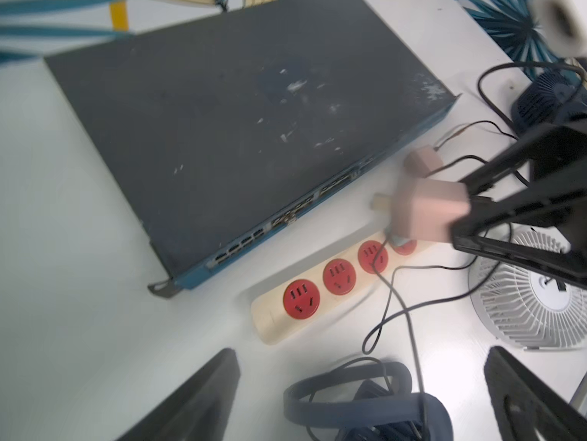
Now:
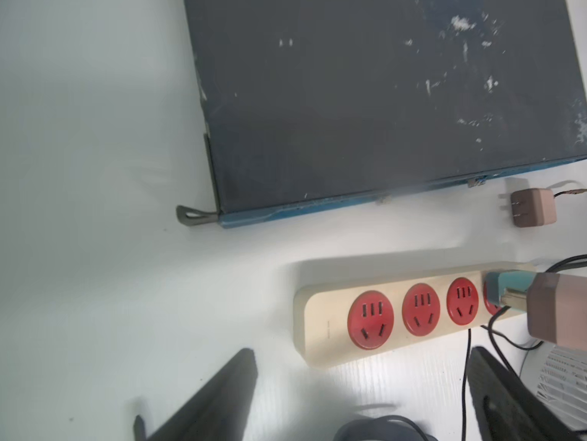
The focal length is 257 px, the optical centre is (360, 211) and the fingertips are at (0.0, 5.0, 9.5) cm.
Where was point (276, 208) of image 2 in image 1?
[206, 260]
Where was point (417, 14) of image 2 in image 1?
[260, 100]
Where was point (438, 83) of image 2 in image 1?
[291, 132]
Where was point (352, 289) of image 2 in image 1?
[280, 286]
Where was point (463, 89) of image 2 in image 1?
[312, 123]
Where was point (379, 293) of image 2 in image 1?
[301, 279]
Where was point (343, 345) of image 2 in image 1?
[287, 323]
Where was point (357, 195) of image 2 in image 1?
[261, 226]
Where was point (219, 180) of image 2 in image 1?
[166, 261]
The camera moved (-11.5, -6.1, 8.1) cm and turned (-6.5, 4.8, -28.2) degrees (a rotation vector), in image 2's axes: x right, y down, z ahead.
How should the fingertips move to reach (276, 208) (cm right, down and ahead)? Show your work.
Same point in image 1: (206, 260)
Lens distortion: small
With the camera's turn undone = (206, 260) rotated by (6.5, -4.8, 28.2) degrees = (177, 145)
Disparity in x = 177 - 276 = -99 px
Pixels from centre = 177 - 360 = -183 px
Depth = (focal length * move right - pixels from centre * move ahead) / disparity = (257 * (-11.5) - (-183) * 8.1) / (-99) = (-2955.5 - (-1482.3)) / (-99) = -1473.2 / (-99) = 14.9 cm
Right of the camera = (x - centre x) * depth / focal length = (276 - 360) * 14.9 / 257 = -4.9 cm
Down from the camera = (y - centre y) * depth / focal length = (208 - 211) * 14.9 / 257 = -0.2 cm
Offset = (right, down, depth) - fingertips = (-4.9, -0.2, 14.9) - (0.0, 5.0, 9.5) = (-4.9, -5.2, 5.4) cm
Between the fingers? no
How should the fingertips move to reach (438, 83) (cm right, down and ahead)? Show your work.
Same point in image 1: (291, 132)
Lens distortion: small
With the camera's turn undone = (291, 132) rotated by (6.5, -4.8, 28.2) degrees = (321, 67)
Disparity in x = 321 - 438 = -117 px
Pixels from centre = 321 - 360 = -39 px
Depth = (focal length * move right - pixels from centre * move ahead) / disparity = (257 * (-11.5) - (-39) * 8.1) / (-117) = (-2955.5 - (-315.9)) / (-117) = -2639.6 / (-117) = 22.6 cm
Right of the camera ≈ 6.8 cm
Down from the camera ≈ -10.5 cm
Offset = (right, down, depth) - fingertips = (6.8, -10.5, 22.6) - (0.0, 5.0, 9.5) = (6.8, -15.5, 13.1) cm
Between the fingers? no
